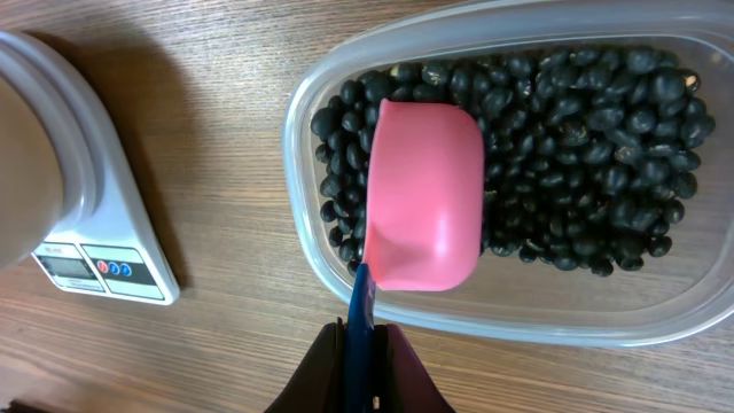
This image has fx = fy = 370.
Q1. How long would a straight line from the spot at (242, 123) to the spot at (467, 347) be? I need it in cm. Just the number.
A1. 20.9

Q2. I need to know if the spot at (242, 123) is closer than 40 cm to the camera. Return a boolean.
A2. true

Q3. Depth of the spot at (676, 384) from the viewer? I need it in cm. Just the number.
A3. 21.4

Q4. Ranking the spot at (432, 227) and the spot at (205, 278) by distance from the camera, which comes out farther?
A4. spot at (205, 278)

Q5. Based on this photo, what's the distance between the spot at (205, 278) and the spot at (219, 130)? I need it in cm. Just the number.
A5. 13.2

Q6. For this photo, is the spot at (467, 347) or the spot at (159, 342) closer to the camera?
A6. spot at (467, 347)

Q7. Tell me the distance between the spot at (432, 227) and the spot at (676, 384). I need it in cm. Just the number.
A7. 20.4

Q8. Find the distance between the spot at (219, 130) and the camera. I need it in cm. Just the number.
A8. 24.4

